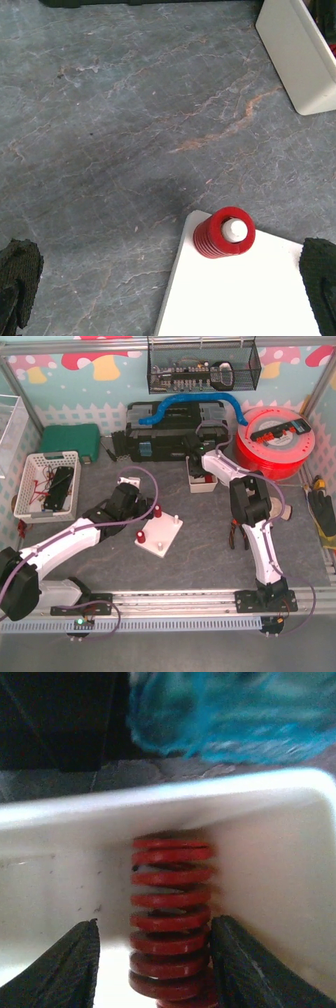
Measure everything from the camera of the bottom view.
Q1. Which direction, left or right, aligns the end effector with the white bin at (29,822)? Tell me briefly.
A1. Compared with the jaws, the white bin at (29,822) is off to the left.

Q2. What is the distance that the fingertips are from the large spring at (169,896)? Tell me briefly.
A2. The large spring at (169,896) is located 0.8 in from the end effector's fingertips.

